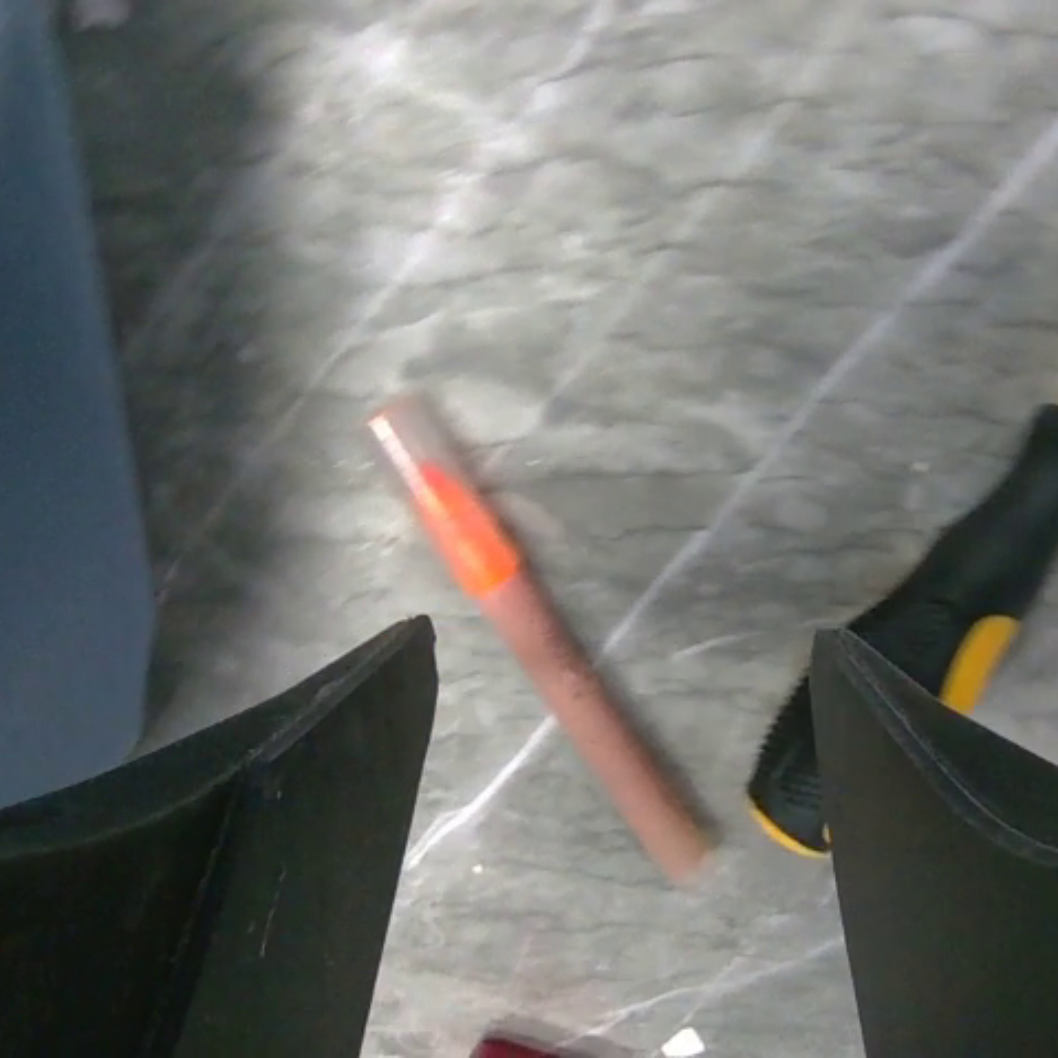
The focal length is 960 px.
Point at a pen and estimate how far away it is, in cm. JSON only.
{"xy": [532, 629], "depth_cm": 18.8}
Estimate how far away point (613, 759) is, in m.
0.198
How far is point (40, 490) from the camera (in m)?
0.140
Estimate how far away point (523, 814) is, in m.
0.208
